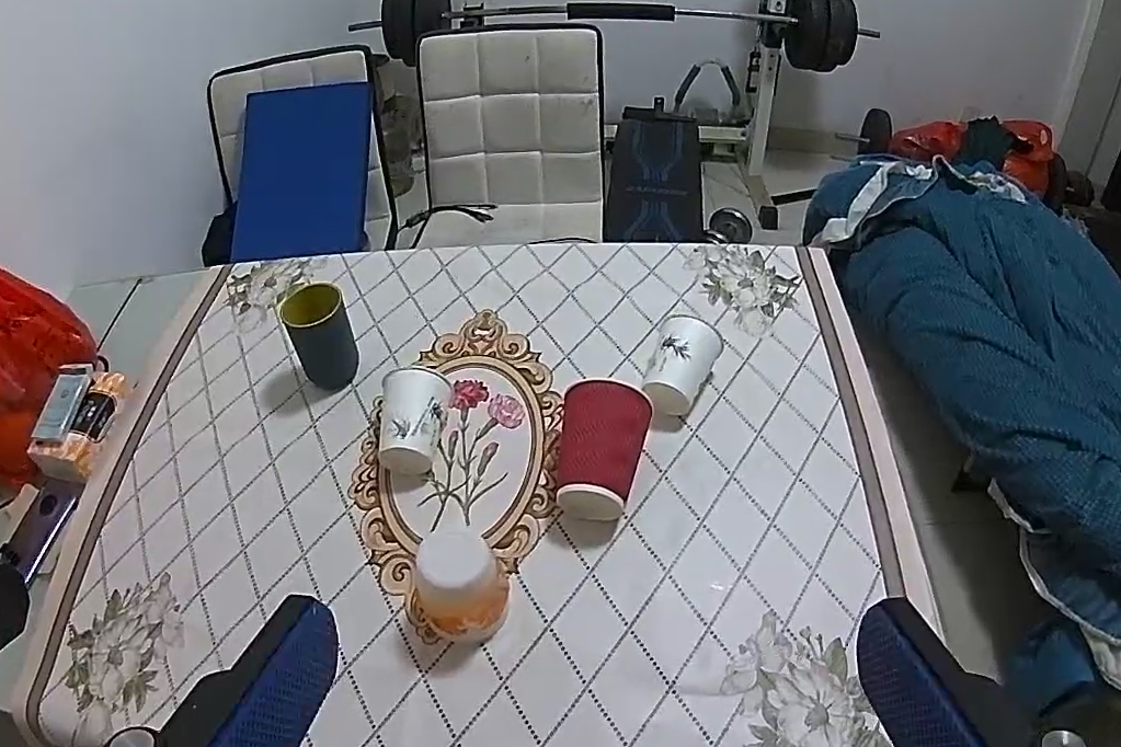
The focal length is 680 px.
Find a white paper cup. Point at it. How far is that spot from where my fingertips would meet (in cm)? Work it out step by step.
Where the fingertips would meet: pixel (598, 601), depth: about 12.9 cm
White paper cup: pixel (413, 394), depth: about 64.8 cm
Forward = object depth - fingertip depth = 64.8 - 12.9 = 51.9 cm
Right of the fingertips: about -17.6 cm
Down from the fingertips: about -5.7 cm
Total distance = sqrt(forward^2 + right^2 + down^2) = sqrt(51.9^2 + (-17.6)^2 + (-5.7)^2) = 55.1 cm
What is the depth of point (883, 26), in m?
2.14
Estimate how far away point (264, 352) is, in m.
0.78
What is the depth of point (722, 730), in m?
0.50
